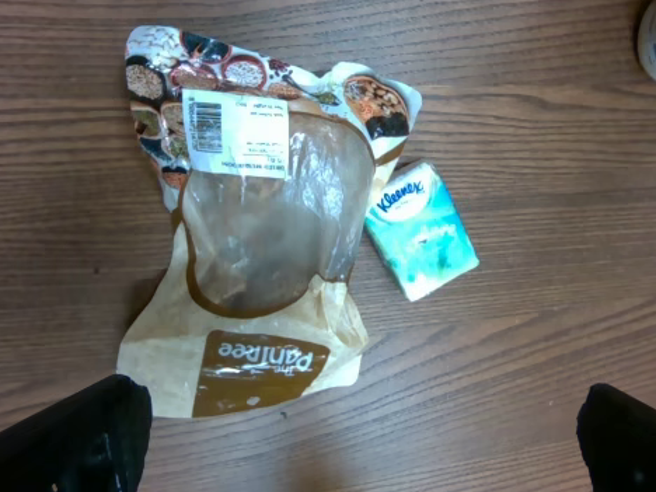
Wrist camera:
To center on the Kleenex tissue pack, the arm must translate right.
The Kleenex tissue pack has a depth from the camera of 10.8 inches.
